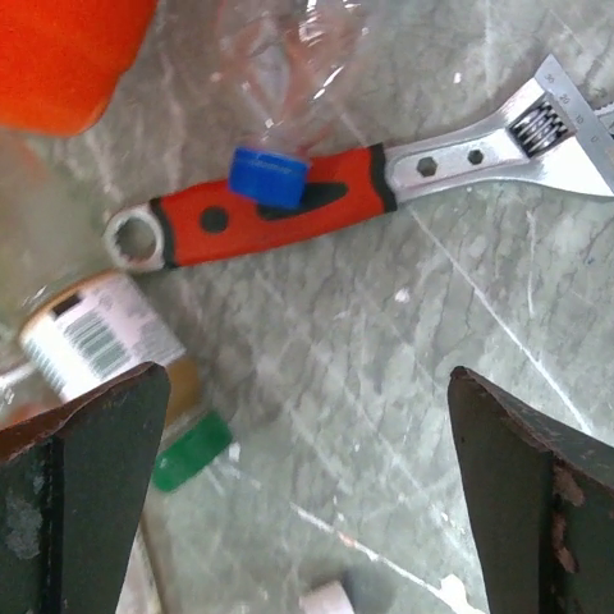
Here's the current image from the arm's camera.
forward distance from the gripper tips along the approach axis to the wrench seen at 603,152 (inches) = 4.3
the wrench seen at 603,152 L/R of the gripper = right
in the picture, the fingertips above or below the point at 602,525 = above
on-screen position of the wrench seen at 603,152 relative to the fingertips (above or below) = above
